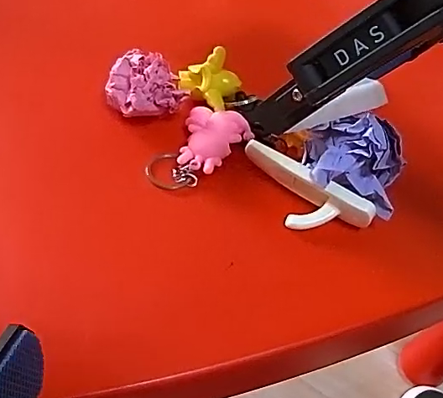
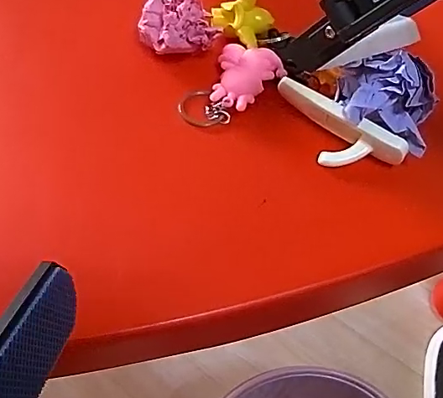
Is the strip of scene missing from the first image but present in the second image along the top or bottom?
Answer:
bottom
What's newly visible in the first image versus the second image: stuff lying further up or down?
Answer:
up
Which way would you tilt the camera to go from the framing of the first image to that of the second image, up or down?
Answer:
down
